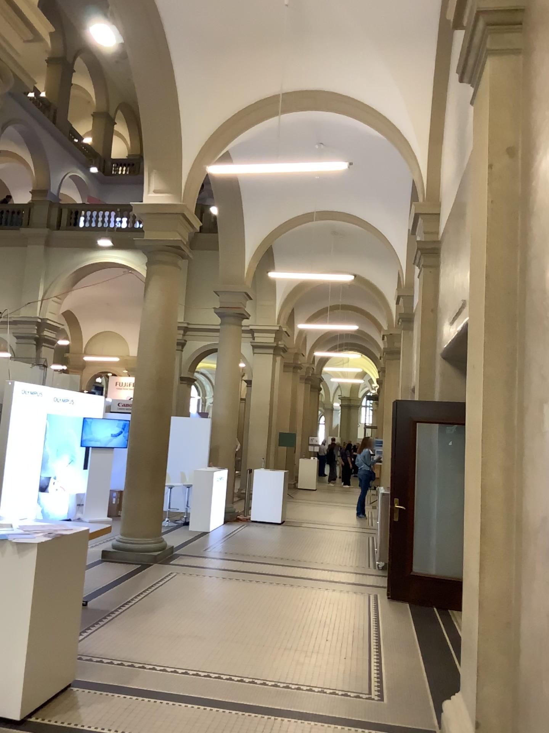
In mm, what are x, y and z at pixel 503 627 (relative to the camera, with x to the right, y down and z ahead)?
(1129, 1302, 3016)

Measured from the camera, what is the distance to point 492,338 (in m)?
3.29

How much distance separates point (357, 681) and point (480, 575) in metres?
1.55

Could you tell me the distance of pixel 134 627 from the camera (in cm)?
493

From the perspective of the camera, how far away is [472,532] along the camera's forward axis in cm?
328

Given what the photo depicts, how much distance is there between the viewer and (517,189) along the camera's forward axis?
11.0 feet

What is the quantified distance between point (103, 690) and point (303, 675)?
1.34 metres

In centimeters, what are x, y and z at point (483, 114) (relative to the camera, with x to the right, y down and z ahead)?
(116, -140, 341)

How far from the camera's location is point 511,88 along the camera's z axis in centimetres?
339

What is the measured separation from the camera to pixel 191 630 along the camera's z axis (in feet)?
16.3

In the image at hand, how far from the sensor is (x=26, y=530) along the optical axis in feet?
12.3

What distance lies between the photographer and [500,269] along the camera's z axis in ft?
10.9

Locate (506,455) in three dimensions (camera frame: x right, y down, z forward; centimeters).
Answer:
(121, 48, 319)

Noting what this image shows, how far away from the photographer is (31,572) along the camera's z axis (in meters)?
3.49
